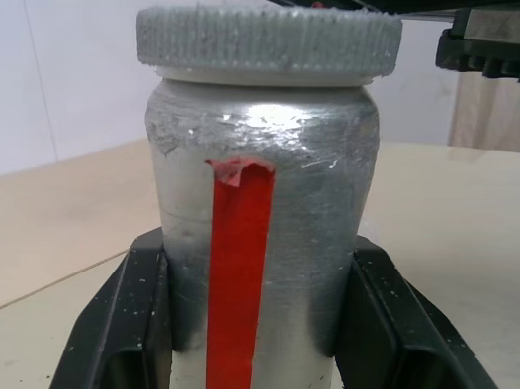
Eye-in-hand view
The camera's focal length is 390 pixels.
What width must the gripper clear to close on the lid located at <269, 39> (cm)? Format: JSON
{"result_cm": 1.1}
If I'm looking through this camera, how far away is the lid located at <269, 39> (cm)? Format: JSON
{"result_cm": 5.6}
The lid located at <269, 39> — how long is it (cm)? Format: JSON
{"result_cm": 4.2}
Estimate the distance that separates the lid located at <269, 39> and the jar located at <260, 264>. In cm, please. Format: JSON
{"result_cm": 3.4}
